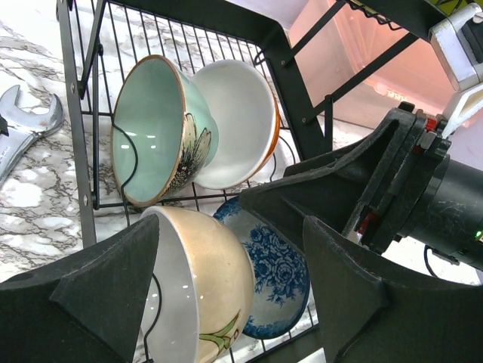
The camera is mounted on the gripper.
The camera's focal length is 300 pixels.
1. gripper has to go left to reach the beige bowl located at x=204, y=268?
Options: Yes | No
Yes
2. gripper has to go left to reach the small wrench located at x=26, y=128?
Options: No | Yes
Yes
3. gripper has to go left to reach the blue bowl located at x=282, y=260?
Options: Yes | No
No
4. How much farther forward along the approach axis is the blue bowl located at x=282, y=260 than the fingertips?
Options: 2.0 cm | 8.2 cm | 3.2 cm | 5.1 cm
3.2 cm
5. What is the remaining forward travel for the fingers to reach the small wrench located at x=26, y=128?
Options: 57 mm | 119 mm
119 mm
